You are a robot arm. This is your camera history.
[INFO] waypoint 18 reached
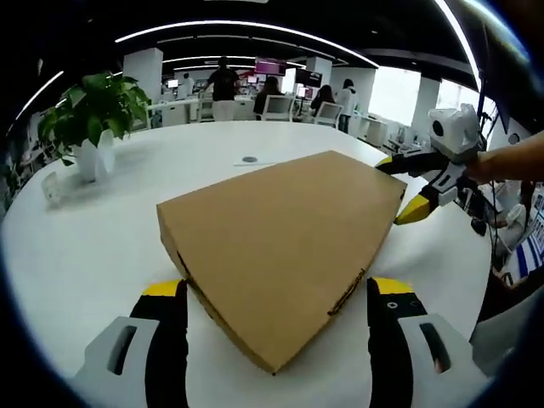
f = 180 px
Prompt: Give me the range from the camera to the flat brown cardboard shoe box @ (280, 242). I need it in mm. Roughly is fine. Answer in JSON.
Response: {"answer_mm": 111}

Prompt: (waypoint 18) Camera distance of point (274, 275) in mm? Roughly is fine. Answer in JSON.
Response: {"answer_mm": 91}

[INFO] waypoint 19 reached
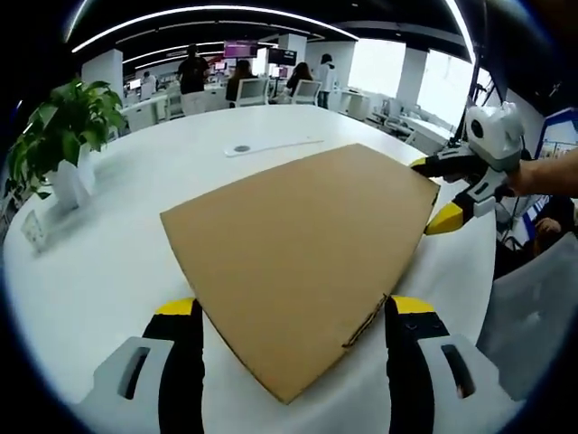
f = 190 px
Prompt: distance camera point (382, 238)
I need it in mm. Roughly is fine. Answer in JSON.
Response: {"answer_mm": 126}

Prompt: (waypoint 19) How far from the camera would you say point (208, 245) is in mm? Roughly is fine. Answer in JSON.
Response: {"answer_mm": 107}

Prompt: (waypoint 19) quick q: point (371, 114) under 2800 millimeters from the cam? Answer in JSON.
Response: {"answer": false}

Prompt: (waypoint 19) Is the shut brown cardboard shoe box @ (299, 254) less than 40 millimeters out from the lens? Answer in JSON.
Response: {"answer": false}

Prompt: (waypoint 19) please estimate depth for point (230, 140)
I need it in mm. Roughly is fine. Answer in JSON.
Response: {"answer_mm": 481}

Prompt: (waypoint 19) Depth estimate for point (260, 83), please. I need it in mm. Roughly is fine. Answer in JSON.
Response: {"answer_mm": 2114}

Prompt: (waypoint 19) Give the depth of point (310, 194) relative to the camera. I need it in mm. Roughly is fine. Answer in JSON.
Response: {"answer_mm": 149}

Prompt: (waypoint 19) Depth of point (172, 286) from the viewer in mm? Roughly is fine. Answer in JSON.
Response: {"answer_mm": 170}

